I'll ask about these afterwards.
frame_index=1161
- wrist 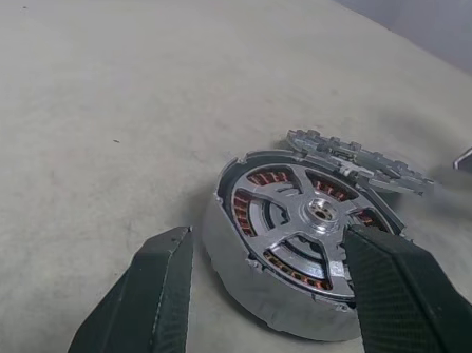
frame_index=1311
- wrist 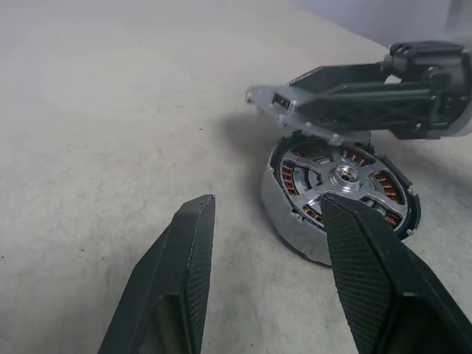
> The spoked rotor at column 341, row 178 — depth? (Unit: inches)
6.7 inches
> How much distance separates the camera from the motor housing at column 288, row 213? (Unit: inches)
6.2 inches
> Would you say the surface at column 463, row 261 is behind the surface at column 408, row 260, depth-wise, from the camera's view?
yes
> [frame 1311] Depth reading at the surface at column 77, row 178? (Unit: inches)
6.8 inches
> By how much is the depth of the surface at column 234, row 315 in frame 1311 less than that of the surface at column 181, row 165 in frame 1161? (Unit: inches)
2.9 inches
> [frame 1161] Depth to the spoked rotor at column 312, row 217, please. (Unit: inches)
6.5 inches
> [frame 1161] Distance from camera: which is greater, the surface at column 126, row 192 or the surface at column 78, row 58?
the surface at column 78, row 58
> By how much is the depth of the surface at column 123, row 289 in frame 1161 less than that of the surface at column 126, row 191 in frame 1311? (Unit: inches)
4.0 inches
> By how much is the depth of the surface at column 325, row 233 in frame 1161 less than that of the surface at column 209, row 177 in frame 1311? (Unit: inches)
1.3 inches
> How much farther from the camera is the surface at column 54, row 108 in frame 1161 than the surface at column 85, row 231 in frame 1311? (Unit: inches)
2.3 inches
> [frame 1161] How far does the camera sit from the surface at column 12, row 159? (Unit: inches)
6.8 inches
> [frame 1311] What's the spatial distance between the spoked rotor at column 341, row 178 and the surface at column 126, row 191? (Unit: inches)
5.0 inches
